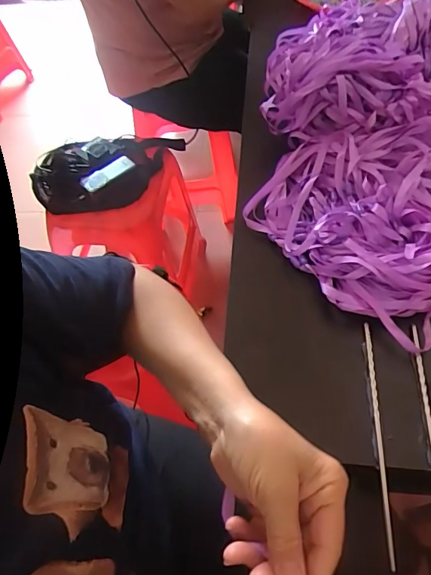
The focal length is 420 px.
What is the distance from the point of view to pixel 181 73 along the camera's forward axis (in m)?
1.122

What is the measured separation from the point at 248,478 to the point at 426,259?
0.282m

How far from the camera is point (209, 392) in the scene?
32.0cm

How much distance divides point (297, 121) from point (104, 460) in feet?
1.660

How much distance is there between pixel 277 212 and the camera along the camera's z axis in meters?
0.552

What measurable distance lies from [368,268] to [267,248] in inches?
5.18

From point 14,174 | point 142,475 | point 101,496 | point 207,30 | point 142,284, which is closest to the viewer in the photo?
point 101,496

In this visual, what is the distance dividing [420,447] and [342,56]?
1.564 feet

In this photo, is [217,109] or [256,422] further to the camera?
[217,109]

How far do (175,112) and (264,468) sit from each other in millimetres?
1157

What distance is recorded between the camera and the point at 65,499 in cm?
29.2

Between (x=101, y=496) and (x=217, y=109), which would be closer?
(x=101, y=496)

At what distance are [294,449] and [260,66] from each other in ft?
3.476

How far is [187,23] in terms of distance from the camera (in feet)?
3.444

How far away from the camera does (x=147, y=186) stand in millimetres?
1064

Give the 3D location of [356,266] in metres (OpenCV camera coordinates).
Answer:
(0.154, -0.023, 0.463)

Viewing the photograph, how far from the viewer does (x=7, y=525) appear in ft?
1.473

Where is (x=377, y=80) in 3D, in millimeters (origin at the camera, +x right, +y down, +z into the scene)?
(205, -263, 537)

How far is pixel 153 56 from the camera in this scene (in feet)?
3.584

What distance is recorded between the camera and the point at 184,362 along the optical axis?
354 mm

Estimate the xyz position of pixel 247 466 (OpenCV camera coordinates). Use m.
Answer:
(0.021, 0.116, 0.274)

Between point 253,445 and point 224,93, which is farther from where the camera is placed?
point 224,93

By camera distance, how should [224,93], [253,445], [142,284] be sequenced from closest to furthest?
[253,445] < [142,284] < [224,93]
